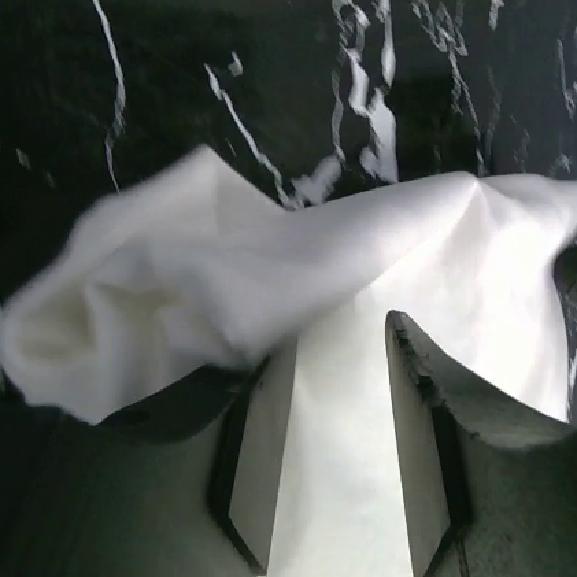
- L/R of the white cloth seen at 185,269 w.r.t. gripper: Left.
